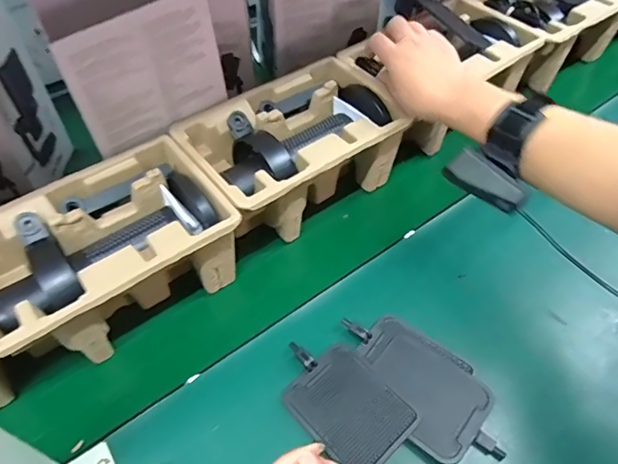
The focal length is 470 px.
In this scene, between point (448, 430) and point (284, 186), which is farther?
point (284, 186)

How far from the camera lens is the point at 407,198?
0.60 m

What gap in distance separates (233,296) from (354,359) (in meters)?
0.15

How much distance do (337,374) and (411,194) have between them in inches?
10.69

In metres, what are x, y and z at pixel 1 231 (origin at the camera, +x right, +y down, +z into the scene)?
(-0.274, 0.000, 0.414)

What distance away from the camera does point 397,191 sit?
0.60m

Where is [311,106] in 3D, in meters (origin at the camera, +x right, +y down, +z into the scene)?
(0.002, -0.146, 0.548)

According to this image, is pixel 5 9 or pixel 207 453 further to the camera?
pixel 5 9

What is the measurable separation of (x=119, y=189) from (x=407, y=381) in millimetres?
331

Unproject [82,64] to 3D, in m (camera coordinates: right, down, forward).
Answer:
(-0.195, -0.144, 0.402)

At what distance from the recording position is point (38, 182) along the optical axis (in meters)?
0.53

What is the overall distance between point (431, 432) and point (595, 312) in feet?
0.66

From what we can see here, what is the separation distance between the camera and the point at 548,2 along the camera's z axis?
0.66 m

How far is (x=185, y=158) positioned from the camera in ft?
1.53

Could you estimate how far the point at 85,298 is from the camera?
0.37 meters

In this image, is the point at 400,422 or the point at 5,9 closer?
the point at 400,422

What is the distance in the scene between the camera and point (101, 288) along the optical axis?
375 mm

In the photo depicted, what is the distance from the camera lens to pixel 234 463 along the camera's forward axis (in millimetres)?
407

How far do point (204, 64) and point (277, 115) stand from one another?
0.09 m

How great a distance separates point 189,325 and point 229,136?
0.20 metres

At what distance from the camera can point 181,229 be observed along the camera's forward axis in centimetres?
41.0
